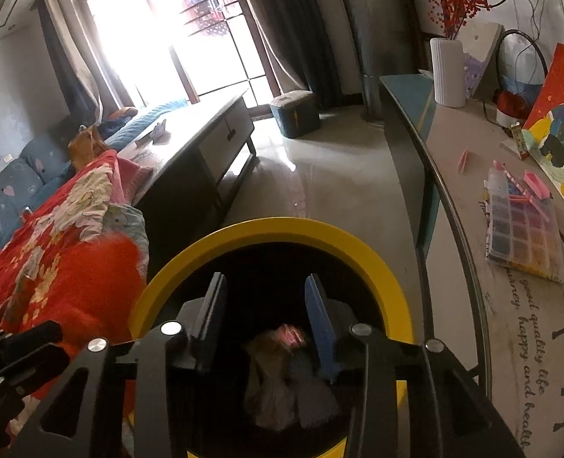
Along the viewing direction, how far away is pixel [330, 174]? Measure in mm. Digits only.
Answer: 1196
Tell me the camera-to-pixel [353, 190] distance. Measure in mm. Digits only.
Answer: 1068
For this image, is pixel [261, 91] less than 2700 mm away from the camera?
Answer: Yes
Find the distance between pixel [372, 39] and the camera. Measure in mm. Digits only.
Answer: 1070
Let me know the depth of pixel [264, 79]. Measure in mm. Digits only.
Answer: 1908
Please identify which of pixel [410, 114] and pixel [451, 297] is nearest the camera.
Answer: pixel [451, 297]
